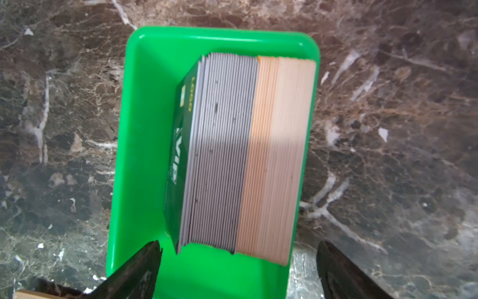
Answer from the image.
How far does the TCP still need to travel forward to reach the level of the green tray at (144, 129)?

3 centimetres

Vertically, in the tool's frame, how far is it from the tool tip's line to the green tray at (144, 129)?
A. down: 6 centimetres
B. up: 6 centimetres

B.

Please say if the green tray at (144, 129) is on the left or right of the tool.
A. right
B. left

B.

teleop check: sideways distance from claw to the tan cards at (279, 155)?

Right: 2 centimetres

Compute the up-down displacement of the tan cards at (279, 155) from the gripper's pointing axis in the tool frame.
A. down: 5 centimetres
B. up: 5 centimetres

B.

